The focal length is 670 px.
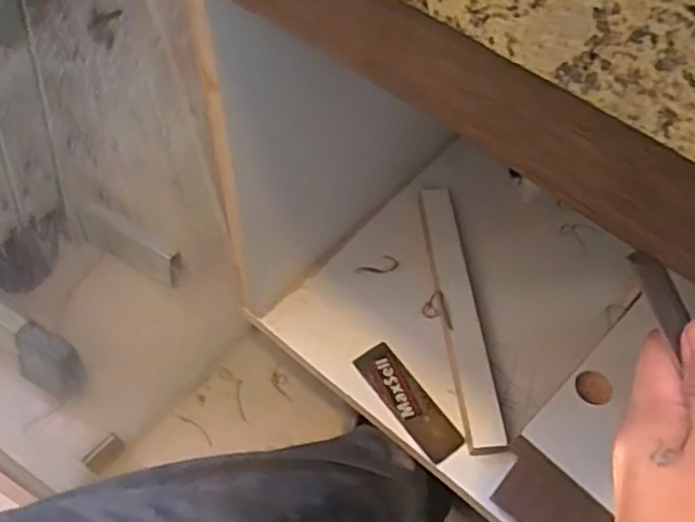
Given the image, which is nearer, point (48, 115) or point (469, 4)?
point (469, 4)

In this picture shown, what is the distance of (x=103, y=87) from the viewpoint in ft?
1.451

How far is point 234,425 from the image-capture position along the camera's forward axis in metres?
0.793

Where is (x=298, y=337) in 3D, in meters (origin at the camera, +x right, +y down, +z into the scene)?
(-0.052, 0.080, 0.700)

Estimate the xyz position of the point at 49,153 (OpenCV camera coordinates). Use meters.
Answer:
(-0.364, -0.132, 0.815)

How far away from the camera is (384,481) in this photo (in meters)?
0.622

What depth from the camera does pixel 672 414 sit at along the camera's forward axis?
265 millimetres

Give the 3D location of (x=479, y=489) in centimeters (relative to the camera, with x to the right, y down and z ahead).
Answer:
(12.3, 21.2, 61.8)

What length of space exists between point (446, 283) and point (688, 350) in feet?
1.508

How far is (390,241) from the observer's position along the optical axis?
767 millimetres

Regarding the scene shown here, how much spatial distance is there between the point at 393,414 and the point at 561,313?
20.0 centimetres

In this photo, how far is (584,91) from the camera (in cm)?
22.1

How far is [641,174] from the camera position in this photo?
0.872 feet

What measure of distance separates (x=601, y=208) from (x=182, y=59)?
1.033 feet

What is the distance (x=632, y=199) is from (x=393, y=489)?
0.433 metres

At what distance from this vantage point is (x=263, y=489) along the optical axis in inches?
21.91

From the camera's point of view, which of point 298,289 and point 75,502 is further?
point 298,289

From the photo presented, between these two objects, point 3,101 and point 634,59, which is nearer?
point 634,59

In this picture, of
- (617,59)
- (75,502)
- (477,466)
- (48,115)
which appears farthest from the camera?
(48,115)

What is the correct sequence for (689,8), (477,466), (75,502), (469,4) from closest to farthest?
(689,8), (469,4), (75,502), (477,466)

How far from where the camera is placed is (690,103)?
0.651ft

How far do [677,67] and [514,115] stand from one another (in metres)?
0.097

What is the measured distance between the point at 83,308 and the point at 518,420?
0.586 meters
